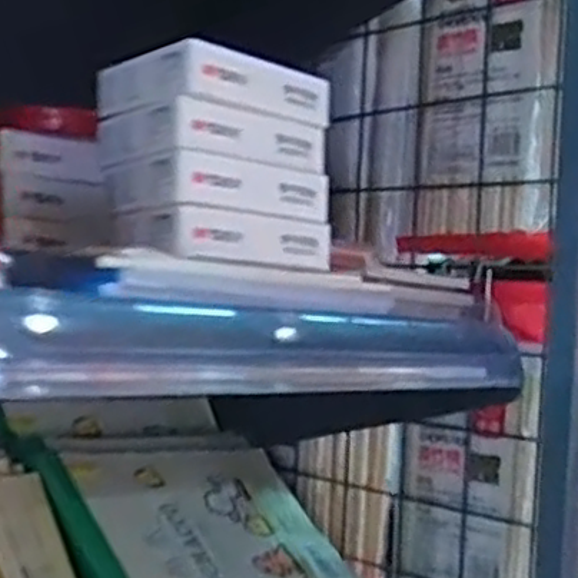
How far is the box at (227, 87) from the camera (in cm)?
47.6
